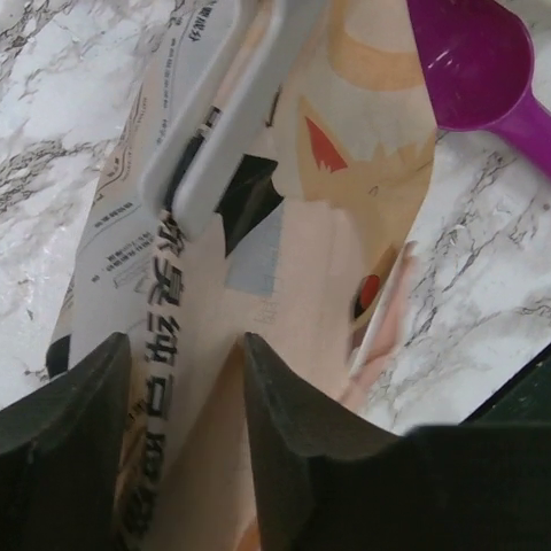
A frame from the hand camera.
Relative to the scoop handle at 532,129, is the gripper positioned on the left or the right in this image?
[a] right
[b] left
Answer: [b]
Is the magenta scoop at 474,43 too far for the gripper's fingertips, given they can travel 9 cm at most?
[a] No
[b] Yes
Answer: [b]
To get to the magenta scoop at 474,43, does the scoop handle at 532,129 need to travel up or down in the frame?
[a] down
[b] up
Answer: [b]
